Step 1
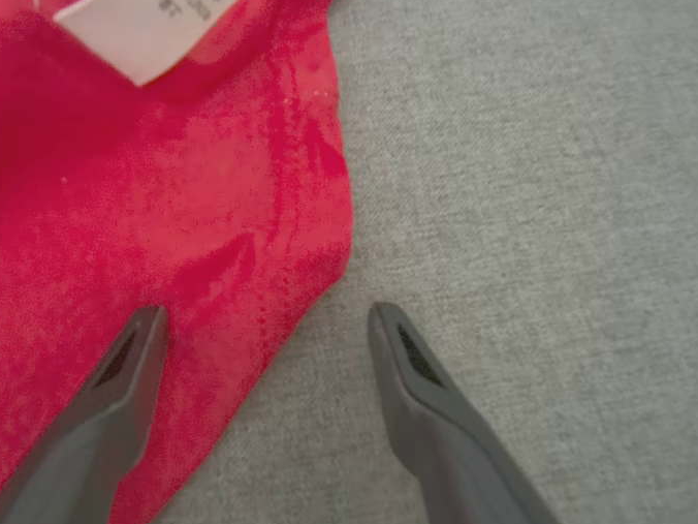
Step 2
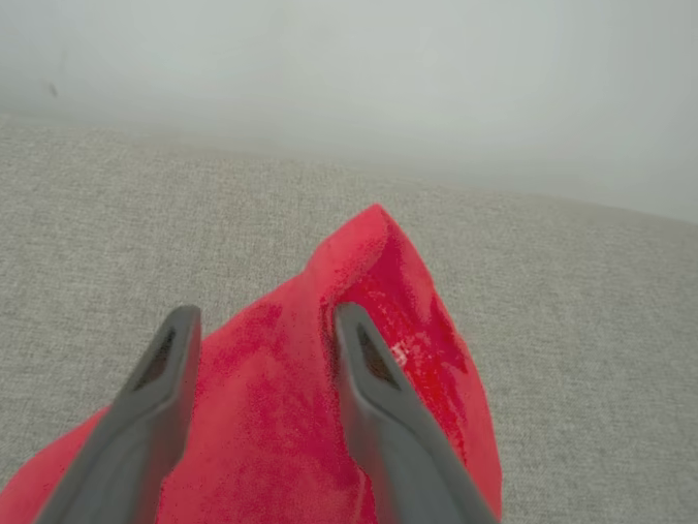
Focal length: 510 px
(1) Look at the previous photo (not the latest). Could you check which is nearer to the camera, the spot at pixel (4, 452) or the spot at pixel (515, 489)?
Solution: spot at pixel (515, 489)
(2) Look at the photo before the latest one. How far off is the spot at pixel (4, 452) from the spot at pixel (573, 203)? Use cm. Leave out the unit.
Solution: 14.2
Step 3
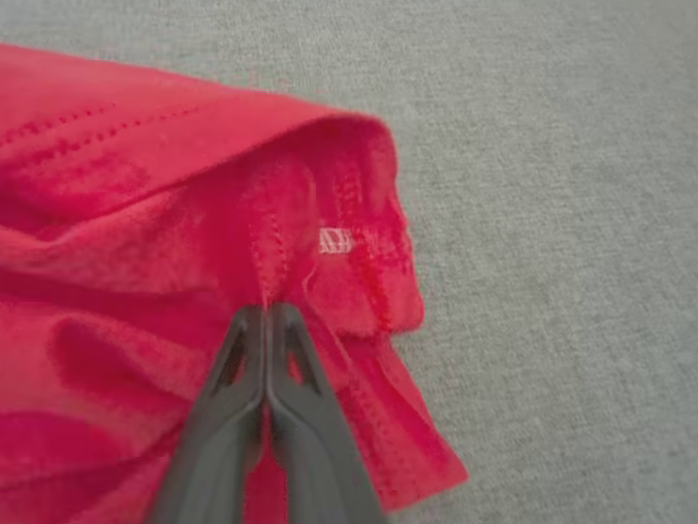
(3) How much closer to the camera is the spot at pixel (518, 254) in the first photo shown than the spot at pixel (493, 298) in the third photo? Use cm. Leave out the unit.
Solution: 2.8
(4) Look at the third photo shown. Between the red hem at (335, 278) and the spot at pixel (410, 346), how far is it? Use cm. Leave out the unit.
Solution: 2.9
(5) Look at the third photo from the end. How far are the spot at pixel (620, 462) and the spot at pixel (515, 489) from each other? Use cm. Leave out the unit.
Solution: 5.1
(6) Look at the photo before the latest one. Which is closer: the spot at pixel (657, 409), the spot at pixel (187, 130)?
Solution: spot at pixel (657, 409)
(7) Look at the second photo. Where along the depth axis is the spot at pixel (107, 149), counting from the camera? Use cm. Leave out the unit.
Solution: 25.5
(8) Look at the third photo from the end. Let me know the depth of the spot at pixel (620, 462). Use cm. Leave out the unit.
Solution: 10.5
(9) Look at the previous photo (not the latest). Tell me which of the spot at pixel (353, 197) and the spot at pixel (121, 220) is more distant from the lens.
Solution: spot at pixel (353, 197)
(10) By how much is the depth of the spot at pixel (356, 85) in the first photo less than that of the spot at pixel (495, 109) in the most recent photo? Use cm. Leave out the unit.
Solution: 5.2
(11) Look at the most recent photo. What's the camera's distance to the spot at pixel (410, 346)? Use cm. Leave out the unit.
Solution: 13.9
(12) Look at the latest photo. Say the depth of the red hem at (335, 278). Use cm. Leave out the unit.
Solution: 13.2
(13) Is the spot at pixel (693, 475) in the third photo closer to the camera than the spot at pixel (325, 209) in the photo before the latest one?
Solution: yes
